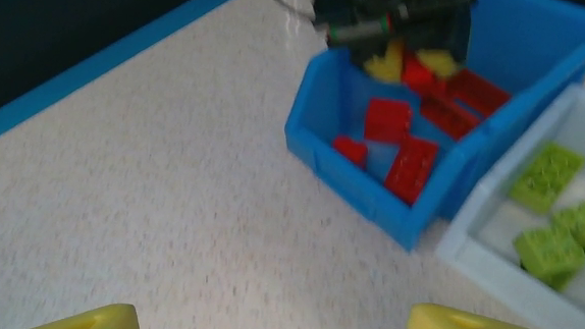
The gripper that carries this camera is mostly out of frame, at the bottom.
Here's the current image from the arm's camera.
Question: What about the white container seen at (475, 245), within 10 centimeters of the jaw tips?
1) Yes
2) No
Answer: 2)

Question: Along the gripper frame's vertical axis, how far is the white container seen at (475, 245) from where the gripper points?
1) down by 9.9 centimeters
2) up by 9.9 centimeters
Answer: 1)

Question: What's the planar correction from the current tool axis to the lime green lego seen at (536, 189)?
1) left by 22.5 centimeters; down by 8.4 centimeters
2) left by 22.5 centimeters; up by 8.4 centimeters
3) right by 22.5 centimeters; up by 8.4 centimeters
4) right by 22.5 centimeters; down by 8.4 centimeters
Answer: 4)

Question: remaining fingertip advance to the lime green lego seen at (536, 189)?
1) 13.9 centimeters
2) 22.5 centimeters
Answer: 2)

